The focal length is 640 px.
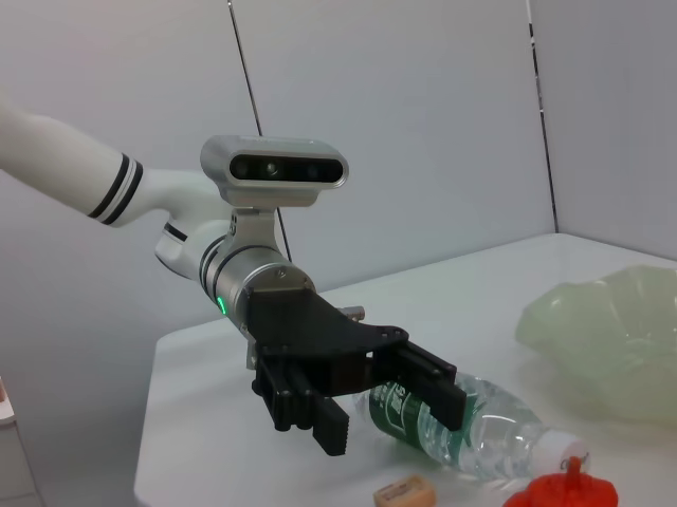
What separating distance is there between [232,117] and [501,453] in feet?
1.97

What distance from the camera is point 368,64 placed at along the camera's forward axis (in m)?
0.87

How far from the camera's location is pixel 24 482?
2.826 ft

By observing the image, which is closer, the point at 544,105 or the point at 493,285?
the point at 493,285

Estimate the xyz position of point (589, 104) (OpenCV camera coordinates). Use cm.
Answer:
(30.9, -19.2, 81.9)

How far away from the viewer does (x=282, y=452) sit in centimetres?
49.0

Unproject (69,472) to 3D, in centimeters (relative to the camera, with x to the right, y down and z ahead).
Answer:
(-37.5, 29.6, 87.7)

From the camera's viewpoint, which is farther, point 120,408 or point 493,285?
point 120,408

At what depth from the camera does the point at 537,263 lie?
83.2cm

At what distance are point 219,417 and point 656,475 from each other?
35.0 centimetres

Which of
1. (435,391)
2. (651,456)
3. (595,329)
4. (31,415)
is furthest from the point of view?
(31,415)

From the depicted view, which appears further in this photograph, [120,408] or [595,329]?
[120,408]

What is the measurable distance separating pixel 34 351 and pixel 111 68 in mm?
376

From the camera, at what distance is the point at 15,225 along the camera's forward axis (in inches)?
31.67

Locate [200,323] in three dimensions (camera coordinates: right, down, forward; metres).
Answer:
(-0.197, 0.094, 0.873)

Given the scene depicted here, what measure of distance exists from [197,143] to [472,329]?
1.418ft

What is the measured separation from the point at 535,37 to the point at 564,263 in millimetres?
324

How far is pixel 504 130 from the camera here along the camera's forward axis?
3.029ft

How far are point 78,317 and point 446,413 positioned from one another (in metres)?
0.64

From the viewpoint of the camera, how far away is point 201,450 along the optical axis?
519 millimetres

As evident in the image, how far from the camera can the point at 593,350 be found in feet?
1.70

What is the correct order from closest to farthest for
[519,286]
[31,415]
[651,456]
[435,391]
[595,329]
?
[435,391], [651,456], [595,329], [519,286], [31,415]

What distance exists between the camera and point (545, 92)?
90.6 centimetres
